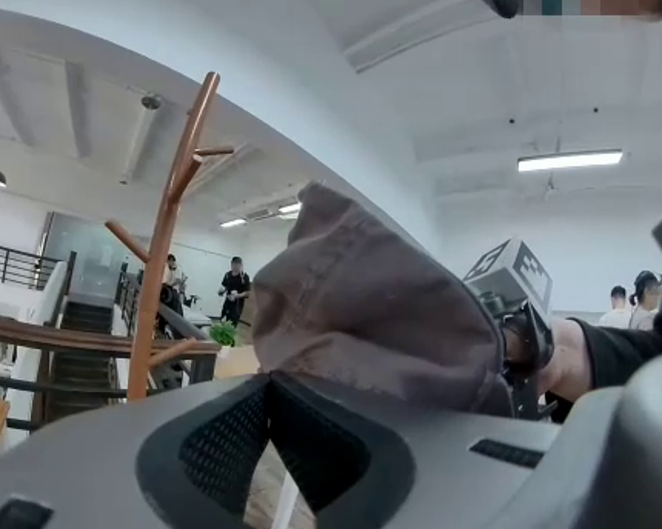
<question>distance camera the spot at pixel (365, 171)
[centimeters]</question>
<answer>around 195.3 centimeters</answer>
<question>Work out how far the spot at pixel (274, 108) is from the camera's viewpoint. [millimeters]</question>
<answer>around 1146 millimeters</answer>
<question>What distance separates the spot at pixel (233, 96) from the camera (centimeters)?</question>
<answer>around 91.4 centimeters</answer>
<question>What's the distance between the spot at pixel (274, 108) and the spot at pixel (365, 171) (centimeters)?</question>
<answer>around 101.0 centimeters</answer>
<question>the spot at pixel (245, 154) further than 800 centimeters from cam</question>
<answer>no</answer>
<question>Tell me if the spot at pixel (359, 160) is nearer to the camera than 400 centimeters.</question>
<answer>yes</answer>
